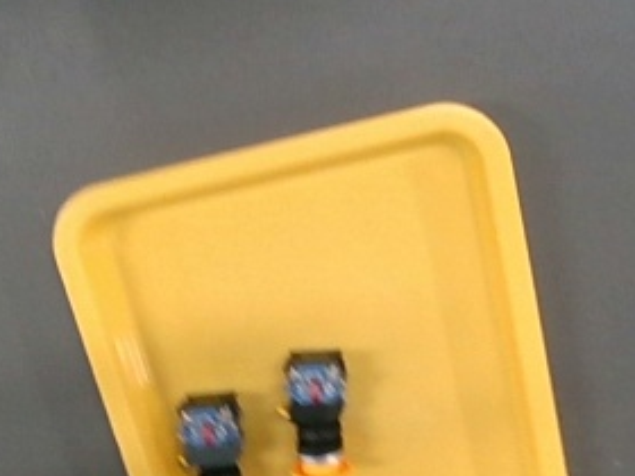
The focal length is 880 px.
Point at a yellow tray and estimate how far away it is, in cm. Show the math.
Pixel: (368, 241)
Edge pixels: (122, 448), (543, 349)
Span in the image = √((543 - 122)² + (448 - 349)²) = 432 px
Actual span ≈ 26.1 cm
Distance = focal length × actual span / span in the image = 880 × 26.1 / 432 = 53.2 cm
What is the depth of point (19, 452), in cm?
58.9
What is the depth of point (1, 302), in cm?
55.4
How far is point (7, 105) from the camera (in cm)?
51.4
